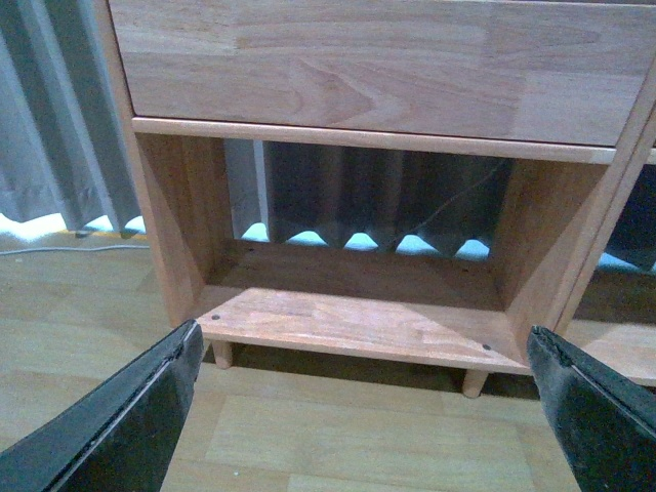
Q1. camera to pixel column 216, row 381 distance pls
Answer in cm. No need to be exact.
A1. About 75 cm.

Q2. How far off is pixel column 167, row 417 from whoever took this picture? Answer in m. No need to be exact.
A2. About 0.08 m.

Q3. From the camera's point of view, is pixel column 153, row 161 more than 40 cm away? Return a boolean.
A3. True

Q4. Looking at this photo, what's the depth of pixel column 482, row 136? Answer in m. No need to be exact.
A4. About 0.44 m.

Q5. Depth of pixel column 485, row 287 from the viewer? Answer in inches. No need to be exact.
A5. About 30 in.

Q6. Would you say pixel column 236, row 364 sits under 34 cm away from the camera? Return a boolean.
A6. False

